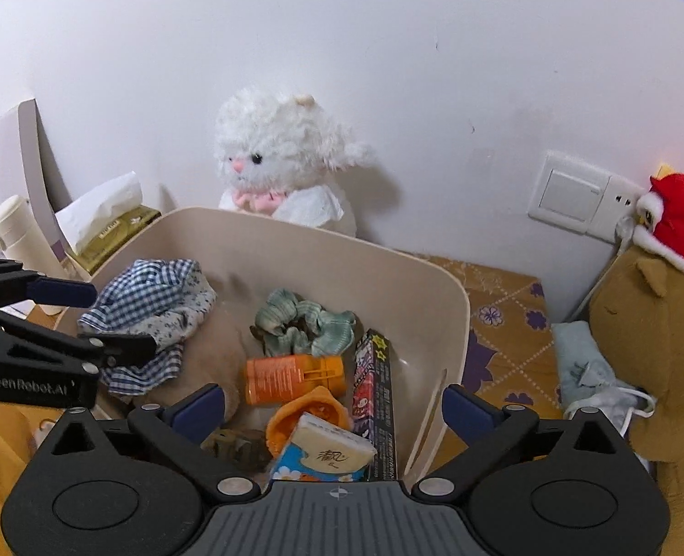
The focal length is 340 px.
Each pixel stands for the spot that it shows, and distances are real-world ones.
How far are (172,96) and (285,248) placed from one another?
0.275 m

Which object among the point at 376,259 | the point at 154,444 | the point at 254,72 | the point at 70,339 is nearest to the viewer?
the point at 154,444

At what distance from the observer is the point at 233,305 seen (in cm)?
37.4

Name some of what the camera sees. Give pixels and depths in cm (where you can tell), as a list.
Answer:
- orange bottle [290,376]: 25.6 cm
- plain white wall [386,79]: 30.8 cm
- yellow patterned cloth [505,307]: 38.0 cm
- brown plush [651,344]

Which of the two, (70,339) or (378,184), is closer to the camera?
(70,339)

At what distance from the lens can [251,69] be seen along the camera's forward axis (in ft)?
1.063

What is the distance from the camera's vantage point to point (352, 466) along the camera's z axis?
0.171 m

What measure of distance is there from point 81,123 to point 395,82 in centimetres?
49.0

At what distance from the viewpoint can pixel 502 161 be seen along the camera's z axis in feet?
1.105

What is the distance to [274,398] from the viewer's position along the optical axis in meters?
0.250

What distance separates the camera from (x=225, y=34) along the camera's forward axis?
29.6cm

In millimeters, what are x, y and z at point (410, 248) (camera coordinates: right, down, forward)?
(91, -40, 451)

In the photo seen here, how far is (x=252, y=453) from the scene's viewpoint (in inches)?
8.32

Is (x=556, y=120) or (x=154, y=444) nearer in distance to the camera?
(x=154, y=444)

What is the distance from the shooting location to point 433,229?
423 millimetres

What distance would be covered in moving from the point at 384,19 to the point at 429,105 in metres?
0.104

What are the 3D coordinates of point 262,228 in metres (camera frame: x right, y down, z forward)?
(-0.072, -0.045, 0.304)

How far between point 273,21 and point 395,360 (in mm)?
375
